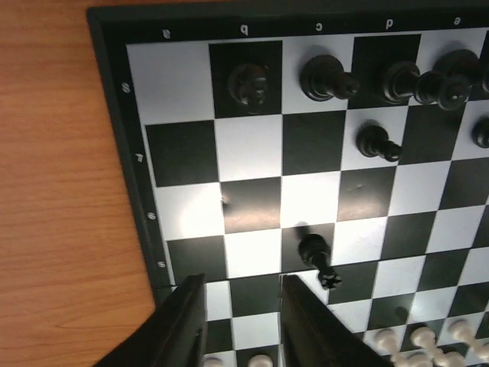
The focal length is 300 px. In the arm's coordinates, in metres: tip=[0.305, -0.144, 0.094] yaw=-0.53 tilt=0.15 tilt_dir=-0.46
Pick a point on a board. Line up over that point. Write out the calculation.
Board: at (225, 180)
Where the gripper would land: (224, 200)
Gap right in the picture ≈ 0.001 m
Gap up in the picture ≈ 0.011 m
Picture right, in the arm's axes = (cos(yaw), sin(yaw)) = (cos(-0.53), sin(-0.53)) = (0.863, -0.506)
Picture up, in the arm's axes = (-sin(yaw), cos(yaw)) = (0.506, 0.863)
Move = gap right · picture right + gap up · picture up = 0.001 · (0.863, -0.506) + 0.011 · (0.506, 0.863) = (0.006, 0.009) m
Target = tip + move = (0.305, -0.144) + (0.006, 0.009) = (0.311, -0.135) m
Distance to move = √(0.006² + 0.009²) = 0.011 m
Already lined up (within 0.02 m)? 0.011 < 0.02, so yes
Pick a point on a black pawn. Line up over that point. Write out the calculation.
Black pawn: at (374, 143)
Where the gripper would land: (224, 200)
Gap right in the picture ≈ 0.072 m
Gap up in the picture ≈ 0.029 m
Picture right, in the arm's axes = (cos(yaw), sin(yaw)) = (cos(-0.53), sin(-0.53)) = (0.863, -0.506)
Picture up, in the arm's axes = (-sin(yaw), cos(yaw)) = (0.506, 0.863)
Move = gap right · picture right + gap up · picture up = 0.072 · (0.863, -0.506) + 0.029 · (0.506, 0.863) = (0.077, -0.011) m
Target = tip + move = (0.305, -0.144) + (0.077, -0.011) = (0.382, -0.155) m
Distance to move = √(0.077² + (-0.011)²) = 0.078 m
Already lined up (within 0.02 m)? 0.078 ≥ 0.02, so no
